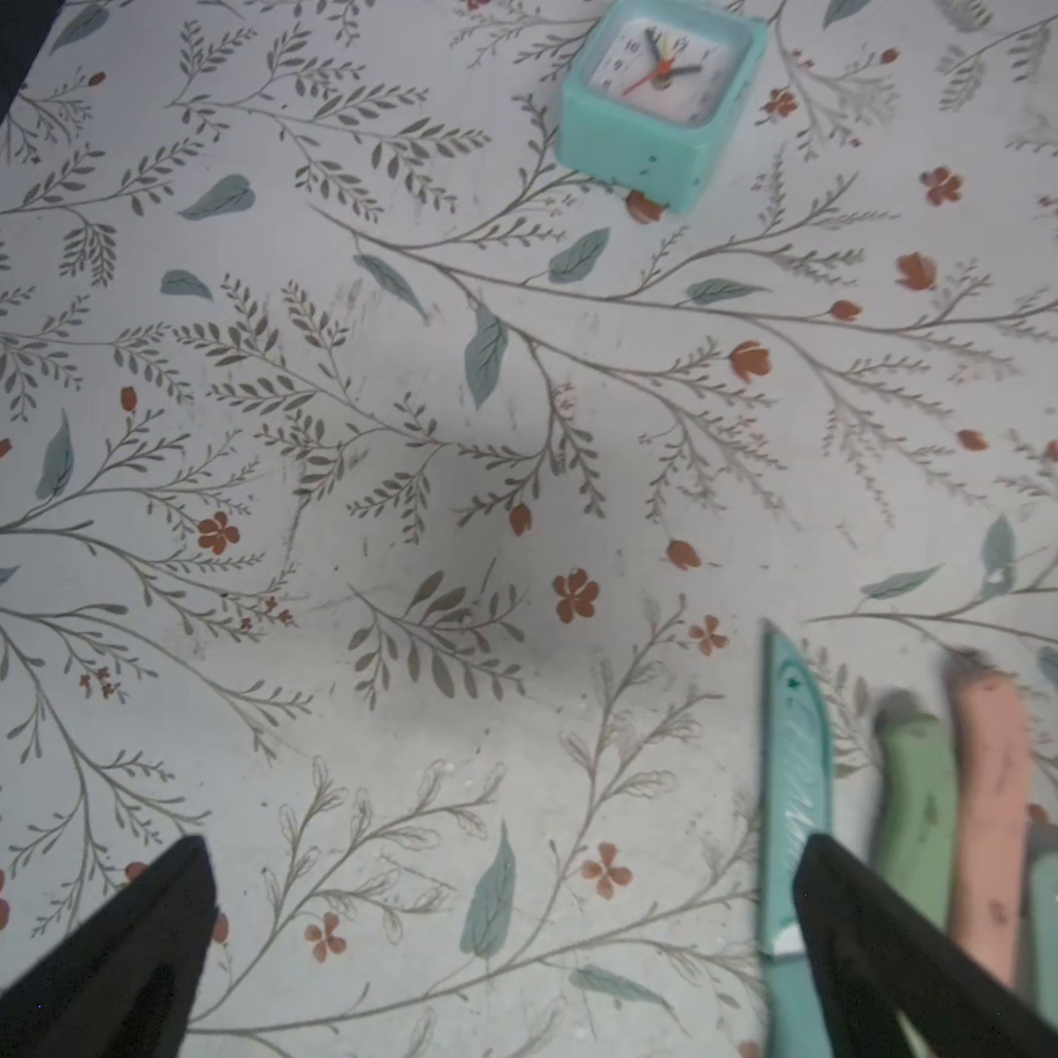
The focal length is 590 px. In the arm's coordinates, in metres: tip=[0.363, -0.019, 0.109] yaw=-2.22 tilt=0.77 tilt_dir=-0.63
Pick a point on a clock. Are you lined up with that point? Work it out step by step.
Clock: pixel (669, 56)
Going straight down, the gripper lands at: (506, 794)
Gap right in the image ≈ 0.063 m
Gap up in the image ≈ 0.243 m
Image right, in the arm's axes = (cos(yaw), sin(yaw)) = (cos(-2.22), sin(-2.22)) = (-0.605, -0.797)
Image up, in the arm's axes = (-sin(yaw), cos(yaw)) = (0.797, -0.605)
Move = gap right · image right + gap up · image up = 0.063 · (-0.605, -0.797) + 0.243 · (0.797, -0.605) = (0.156, -0.197) m
Goal = tip + move = (0.363, -0.019) + (0.156, -0.197) = (0.519, -0.216) m
Length of the move = √(0.156² + (-0.197)²) = 0.251 m
Lined up (within 0.02 m)? 0.251 ≥ 0.02, so no
